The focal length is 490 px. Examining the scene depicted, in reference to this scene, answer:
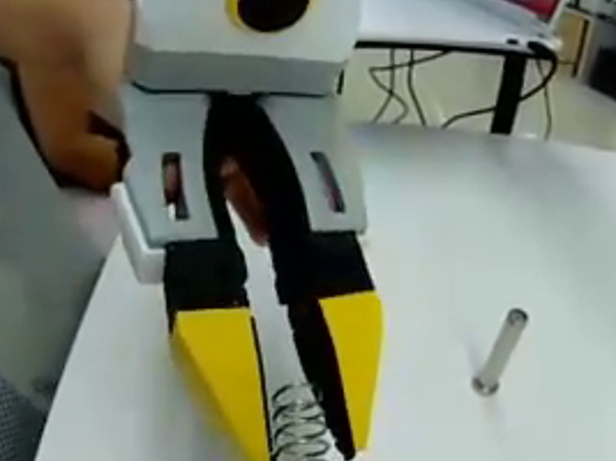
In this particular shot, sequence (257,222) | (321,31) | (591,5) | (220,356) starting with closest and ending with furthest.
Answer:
(220,356), (321,31), (257,222), (591,5)

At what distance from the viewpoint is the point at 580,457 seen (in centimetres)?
22.2

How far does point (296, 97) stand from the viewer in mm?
181

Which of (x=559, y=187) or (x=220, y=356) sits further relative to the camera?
(x=559, y=187)

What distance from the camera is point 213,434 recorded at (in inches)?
9.06

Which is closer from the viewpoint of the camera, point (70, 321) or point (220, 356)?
point (220, 356)

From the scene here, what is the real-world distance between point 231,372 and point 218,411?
12mm

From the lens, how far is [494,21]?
1.601 ft

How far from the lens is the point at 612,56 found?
409.0cm

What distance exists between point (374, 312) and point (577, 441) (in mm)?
182

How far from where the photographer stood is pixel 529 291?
1.126 feet

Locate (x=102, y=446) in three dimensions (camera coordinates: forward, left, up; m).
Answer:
(0.217, 0.105, -0.108)

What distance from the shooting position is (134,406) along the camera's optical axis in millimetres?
240

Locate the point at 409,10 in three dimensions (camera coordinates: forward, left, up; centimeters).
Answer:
(50.9, -11.5, 25.2)

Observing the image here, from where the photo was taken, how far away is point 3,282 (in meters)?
0.249

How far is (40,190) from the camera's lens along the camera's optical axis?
29.9 cm

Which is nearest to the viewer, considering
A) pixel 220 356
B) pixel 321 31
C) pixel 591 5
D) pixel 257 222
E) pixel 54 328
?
pixel 220 356

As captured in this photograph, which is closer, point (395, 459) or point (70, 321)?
point (395, 459)

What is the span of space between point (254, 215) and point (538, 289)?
0.810ft

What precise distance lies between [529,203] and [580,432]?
0.270 meters

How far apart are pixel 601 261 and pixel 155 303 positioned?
1.224 ft

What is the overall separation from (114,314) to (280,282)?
179 mm

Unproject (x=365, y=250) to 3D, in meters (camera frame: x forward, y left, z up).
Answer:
(0.372, -0.044, -0.014)
